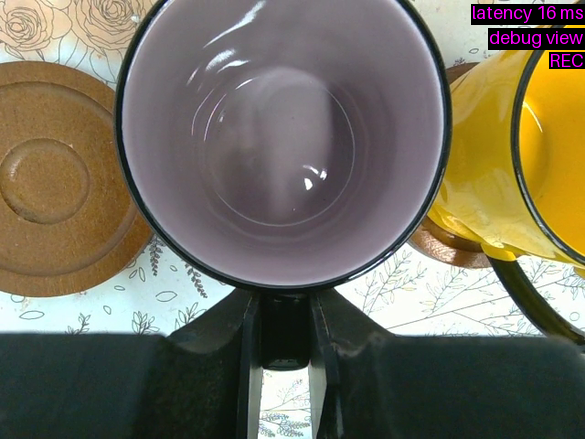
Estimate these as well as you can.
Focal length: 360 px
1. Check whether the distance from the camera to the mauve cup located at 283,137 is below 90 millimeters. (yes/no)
No
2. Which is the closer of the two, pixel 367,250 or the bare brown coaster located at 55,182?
Pixel 367,250
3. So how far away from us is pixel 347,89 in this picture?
120 millimeters
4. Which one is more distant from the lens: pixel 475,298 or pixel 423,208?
Pixel 475,298
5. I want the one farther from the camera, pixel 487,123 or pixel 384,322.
Pixel 384,322
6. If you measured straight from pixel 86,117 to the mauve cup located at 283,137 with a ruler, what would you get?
102 millimeters
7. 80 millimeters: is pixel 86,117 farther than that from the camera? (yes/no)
Yes
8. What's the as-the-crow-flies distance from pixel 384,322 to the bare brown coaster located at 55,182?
184 millimeters
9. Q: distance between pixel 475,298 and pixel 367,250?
137 millimeters
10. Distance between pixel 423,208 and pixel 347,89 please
51 millimeters
